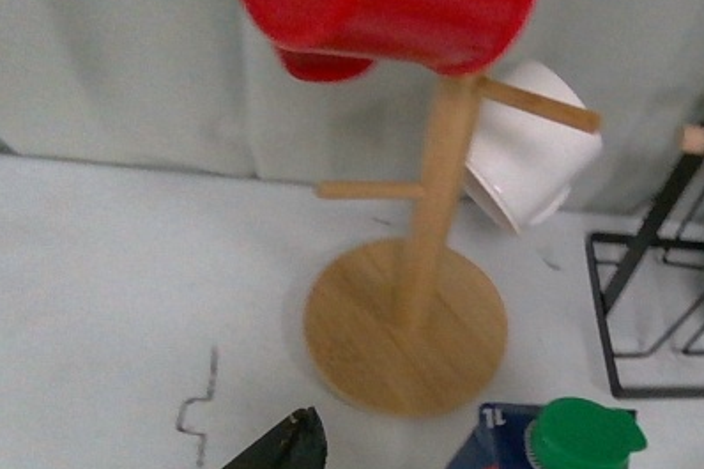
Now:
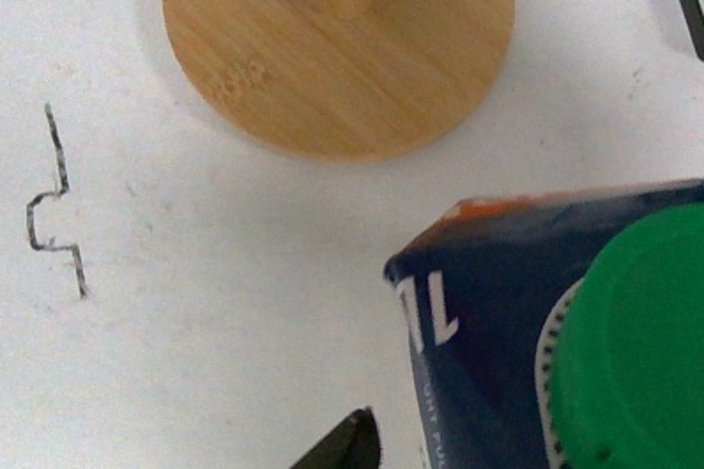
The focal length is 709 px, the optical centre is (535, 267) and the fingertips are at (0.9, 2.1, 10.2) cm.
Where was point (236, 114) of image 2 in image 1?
[330, 373]
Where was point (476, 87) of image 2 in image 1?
[475, 386]
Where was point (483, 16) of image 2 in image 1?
[487, 347]
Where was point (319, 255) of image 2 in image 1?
out of view
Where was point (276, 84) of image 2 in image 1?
[358, 361]
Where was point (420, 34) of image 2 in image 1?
[448, 349]
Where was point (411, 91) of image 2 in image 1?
[436, 380]
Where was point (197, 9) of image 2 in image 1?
[323, 311]
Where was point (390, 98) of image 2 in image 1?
[423, 382]
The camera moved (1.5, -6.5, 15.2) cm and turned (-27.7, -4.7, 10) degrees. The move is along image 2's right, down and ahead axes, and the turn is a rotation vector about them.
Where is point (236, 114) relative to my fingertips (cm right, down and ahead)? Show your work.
Same point in image 1: (330, 373)
Lens distortion: small
Corrected for the turn = (330, 373) rotated by (27.7, 4.7, -10) degrees = (377, 54)
Shift in x = 377 - 236 = 141 px
Pixels from centre = 377 - 535 = -158 px
Depth = (focal length * move right - pixels from centre * move ahead) / shift = (709 * 1.5 - (-158) * 15.2) / 141 = (1063.5 - (-2401.6)) / 141 = 3465.1 / 141 = 24.6 cm
Right of the camera = (x - centre x) * depth / focal length = (236 - 535) * 24.6 / 709 = -10.4 cm
Down from the camera = (y - centre y) * depth / focal length = (114 - 267) * 24.6 / 709 = -5.3 cm
Offset = (right, down, depth) - fingertips = (-10.4, -5.3, 24.6) - (0.9, 2.1, 10.2) = (-11.3, -7.4, 14.4) cm
Between the fingers? no
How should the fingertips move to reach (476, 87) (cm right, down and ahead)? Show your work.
Same point in image 1: (475, 386)
Lens distortion: small
Corrected for the turn = (475, 386) rotated by (27.7, 4.7, -10) degrees = (524, 40)
Shift in x = 524 - 476 = 48 px
Pixels from centre = 524 - 535 = -11 px
Depth = (focal length * move right - pixels from centre * move ahead) / shift = (709 * 1.5 - (-11) * 15.2) / 48 = (1063.5 - (-167.2)) / 48 = 1230.7 / 48 = 25.6 cm
Right of the camera = (x - centre x) * depth / focal length = (476 - 535) * 25.6 / 709 = -2.1 cm
Down from the camera = (y - centre y) * depth / focal length = (87 - 267) * 25.6 / 709 = -6.5 cm
Offset = (right, down, depth) - fingertips = (-2.1, -6.5, 25.6) - (0.9, 2.1, 10.2) = (-3.0, -8.6, 15.4) cm
Between the fingers? no
